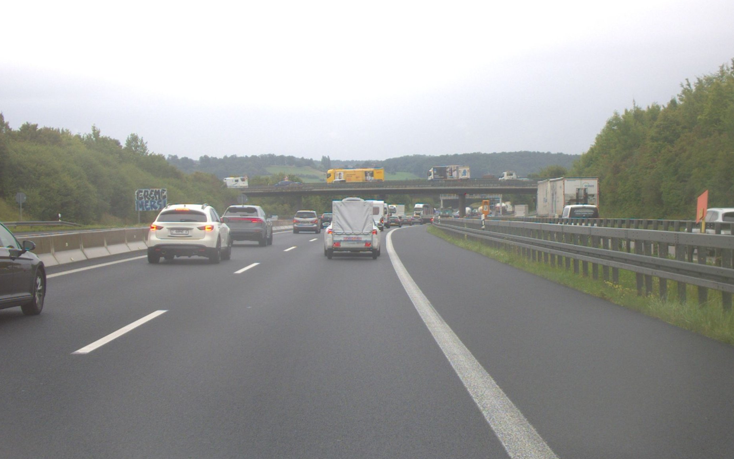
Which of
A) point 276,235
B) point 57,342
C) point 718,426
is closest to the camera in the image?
point 718,426

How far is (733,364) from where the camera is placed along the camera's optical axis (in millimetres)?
13424

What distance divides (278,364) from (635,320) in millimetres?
7032

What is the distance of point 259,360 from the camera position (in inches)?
540

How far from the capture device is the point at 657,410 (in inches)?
410

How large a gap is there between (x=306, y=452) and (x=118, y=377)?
13.9 ft

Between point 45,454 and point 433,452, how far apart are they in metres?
2.40

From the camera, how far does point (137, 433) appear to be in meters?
9.34

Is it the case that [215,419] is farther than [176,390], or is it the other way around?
[176,390]

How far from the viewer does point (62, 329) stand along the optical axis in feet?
55.9

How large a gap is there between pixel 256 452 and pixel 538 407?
9.28ft

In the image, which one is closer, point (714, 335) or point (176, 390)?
point (176, 390)

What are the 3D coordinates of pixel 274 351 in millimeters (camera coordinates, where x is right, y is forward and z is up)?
(-982, 14359, -1285)

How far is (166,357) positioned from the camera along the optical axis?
14019mm

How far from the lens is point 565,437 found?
914cm

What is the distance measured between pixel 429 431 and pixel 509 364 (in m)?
4.24

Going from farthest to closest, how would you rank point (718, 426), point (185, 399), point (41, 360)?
point (41, 360) > point (185, 399) > point (718, 426)

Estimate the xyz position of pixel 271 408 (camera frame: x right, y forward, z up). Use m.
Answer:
(-0.73, 10.37, -1.35)

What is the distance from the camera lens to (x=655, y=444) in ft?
29.3

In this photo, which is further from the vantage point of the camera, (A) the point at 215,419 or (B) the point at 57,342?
(B) the point at 57,342

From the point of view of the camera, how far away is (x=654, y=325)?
60.2 feet

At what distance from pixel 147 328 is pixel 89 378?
5152 millimetres

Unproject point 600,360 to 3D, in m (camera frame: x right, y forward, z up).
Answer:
(2.40, 13.91, -1.33)
